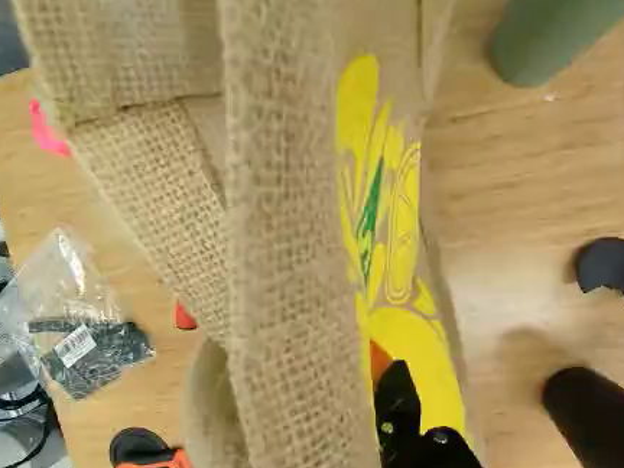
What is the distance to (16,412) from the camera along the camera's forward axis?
0.773 meters

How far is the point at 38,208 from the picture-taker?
1.542 ft

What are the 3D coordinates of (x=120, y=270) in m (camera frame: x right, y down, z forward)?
(-0.231, 0.048, 0.447)

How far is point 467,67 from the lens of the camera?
351 mm

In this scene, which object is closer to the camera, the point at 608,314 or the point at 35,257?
the point at 608,314

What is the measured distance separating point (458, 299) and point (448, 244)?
6.0 cm

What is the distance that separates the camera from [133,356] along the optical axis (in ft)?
1.439

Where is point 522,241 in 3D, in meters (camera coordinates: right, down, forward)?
(0.215, 0.008, 0.337)

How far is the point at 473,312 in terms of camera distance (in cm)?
34.9

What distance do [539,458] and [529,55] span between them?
40.7 cm

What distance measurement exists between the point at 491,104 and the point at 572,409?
300 mm

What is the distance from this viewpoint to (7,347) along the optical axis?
1.706 ft

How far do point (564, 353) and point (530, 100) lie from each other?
26.0cm

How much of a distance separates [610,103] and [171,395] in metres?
0.582

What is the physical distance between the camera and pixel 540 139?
1.096ft

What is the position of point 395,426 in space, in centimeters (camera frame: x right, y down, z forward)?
(3.1, 7.3, 11.8)

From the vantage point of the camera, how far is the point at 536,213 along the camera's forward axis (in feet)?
1.096

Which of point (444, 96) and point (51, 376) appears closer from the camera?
point (444, 96)

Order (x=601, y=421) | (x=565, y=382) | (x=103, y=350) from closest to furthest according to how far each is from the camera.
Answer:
(x=601, y=421) < (x=565, y=382) < (x=103, y=350)

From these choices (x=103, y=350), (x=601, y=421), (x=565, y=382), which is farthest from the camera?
(x=103, y=350)

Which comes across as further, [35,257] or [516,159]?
[35,257]

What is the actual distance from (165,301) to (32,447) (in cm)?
52.2

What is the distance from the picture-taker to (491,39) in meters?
0.337
